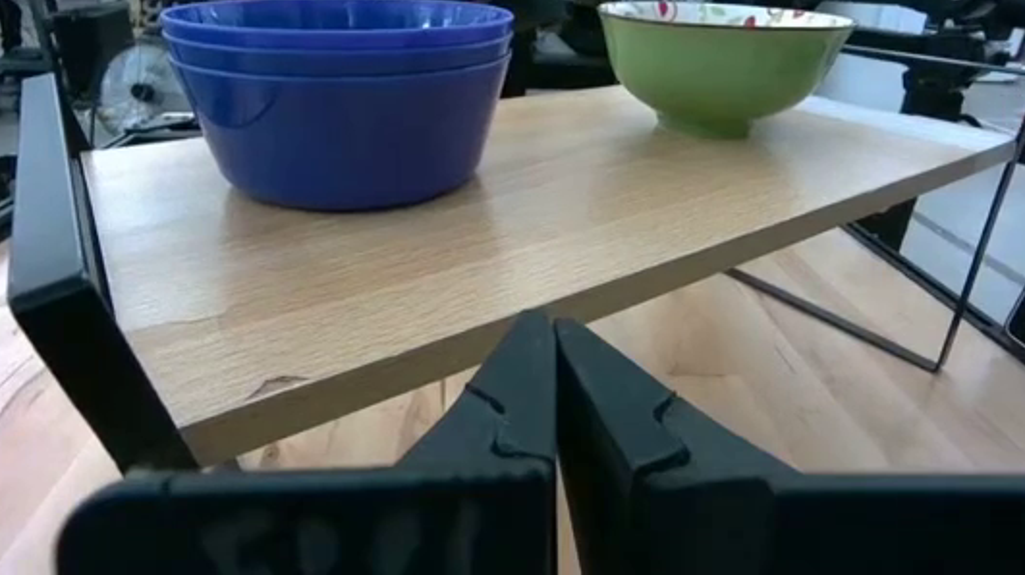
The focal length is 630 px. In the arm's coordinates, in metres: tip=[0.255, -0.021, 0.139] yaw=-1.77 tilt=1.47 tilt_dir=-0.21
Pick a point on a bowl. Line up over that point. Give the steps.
Bowl: at (724, 58)
Going straight down, the gripper lands at: (553, 409)
Error right in the picture ≈ 0.084 m
Error up in the picture ≈ 0.179 m
Picture right, in the arm's axes = (cos(yaw), sin(yaw)) = (cos(-1.77), sin(-1.77)) = (-0.198, -0.980)
Picture up, in the arm's axes = (-sin(yaw), cos(yaw)) = (0.980, -0.198)
Move = error right · picture right + error up · picture up = 0.084 · (-0.198, -0.980) + 0.179 · (0.980, -0.198) = (0.159, -0.118) m
Target = tip + move = (0.255, -0.021) + (0.159, -0.118) = (0.414, -0.139) m
Distance to move = √(0.159² + (-0.118)²) = 0.198 m
Lined up already (within 0.02 m)? 0.198 ≥ 0.02, so no
